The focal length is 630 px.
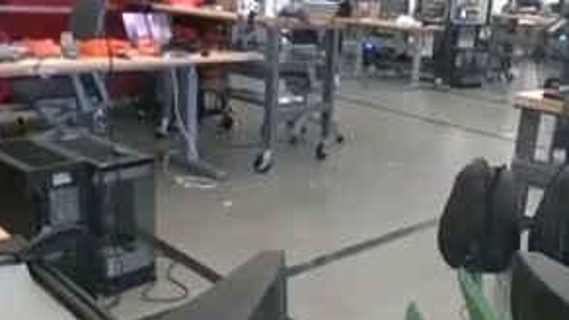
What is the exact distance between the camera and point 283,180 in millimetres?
3843

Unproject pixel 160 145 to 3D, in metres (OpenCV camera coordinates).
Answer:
(-0.802, -0.095, 4.250)

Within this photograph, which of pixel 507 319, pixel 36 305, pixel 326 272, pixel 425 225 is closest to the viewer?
pixel 507 319

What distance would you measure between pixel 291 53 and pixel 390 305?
85.84 inches

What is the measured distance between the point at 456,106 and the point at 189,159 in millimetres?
2764

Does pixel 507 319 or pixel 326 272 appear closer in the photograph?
pixel 507 319

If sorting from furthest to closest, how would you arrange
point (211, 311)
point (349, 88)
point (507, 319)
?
point (349, 88)
point (507, 319)
point (211, 311)

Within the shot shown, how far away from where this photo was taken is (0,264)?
0.829m

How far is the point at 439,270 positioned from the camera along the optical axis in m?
2.769

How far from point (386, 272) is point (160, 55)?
169.2 cm

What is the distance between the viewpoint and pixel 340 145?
4.635 meters

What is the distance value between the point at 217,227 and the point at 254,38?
1382mm

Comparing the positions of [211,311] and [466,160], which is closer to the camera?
[211,311]

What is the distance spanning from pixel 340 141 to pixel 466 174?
4.519m

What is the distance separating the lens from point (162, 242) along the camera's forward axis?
9.622ft

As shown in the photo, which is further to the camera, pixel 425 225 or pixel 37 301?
pixel 425 225

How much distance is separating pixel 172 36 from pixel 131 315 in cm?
209.3

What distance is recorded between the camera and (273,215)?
10.910 feet

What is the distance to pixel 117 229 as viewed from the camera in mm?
2507

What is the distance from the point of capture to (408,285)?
2.618 meters

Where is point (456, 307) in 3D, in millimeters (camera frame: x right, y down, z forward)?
(696, 591, 2467)

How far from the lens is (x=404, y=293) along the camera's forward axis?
8.401 ft

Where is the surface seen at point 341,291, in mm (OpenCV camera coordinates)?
(241, 539, 2563)
